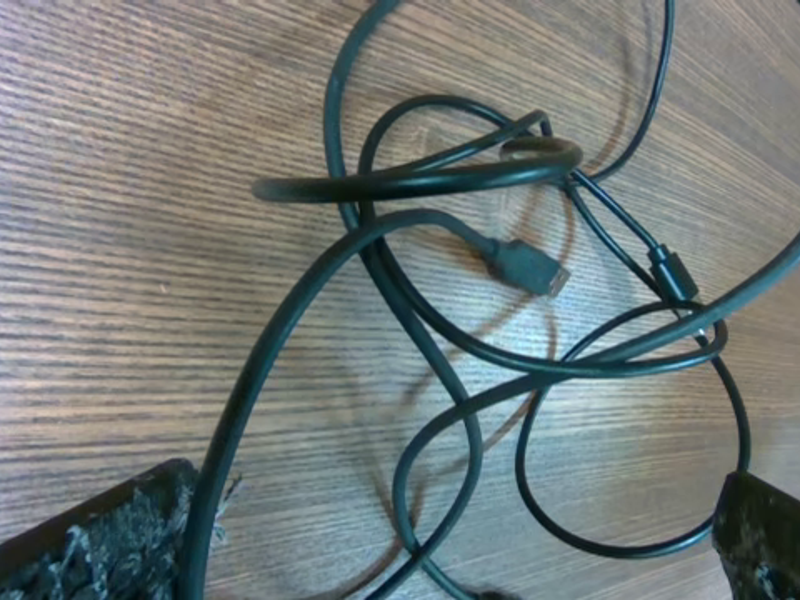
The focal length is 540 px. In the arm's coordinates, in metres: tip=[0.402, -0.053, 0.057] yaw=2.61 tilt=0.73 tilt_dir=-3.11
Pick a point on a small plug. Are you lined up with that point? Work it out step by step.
Small plug: pixel (522, 267)
Going straight down, the gripper lands at: (307, 400)
Offset right in the image ≈ 0.075 m
Offset up in the image ≈ 0.037 m
Image right, in the arm's axes = (cos(yaw), sin(yaw)) = (cos(2.61), sin(2.61)) = (-0.862, 0.507)
Image up, in the arm's axes = (-sin(yaw), cos(yaw)) = (-0.507, -0.862)
Move = offset right · image right + offset up · image up = 0.075 · (-0.862, 0.507) + 0.037 · (-0.507, -0.862) = (-0.083, 0.006) m
Goal = tip + move = (0.402, -0.053) + (-0.083, 0.006) = (0.319, -0.047) m
Distance to move = √((-0.083)² + 0.006²) = 0.083 m
Lined up (within 0.02 m)? 0.083 ≥ 0.02, so no
